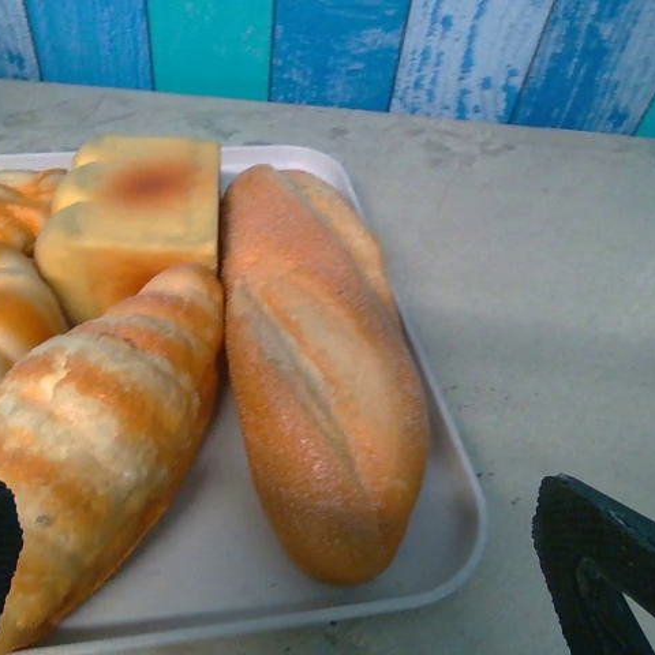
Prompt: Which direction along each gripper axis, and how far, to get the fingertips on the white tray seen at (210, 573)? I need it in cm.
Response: 2.1 cm left / 7.8 cm down / 4.5 cm forward

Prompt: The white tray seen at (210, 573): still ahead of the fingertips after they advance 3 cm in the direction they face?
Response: Yes

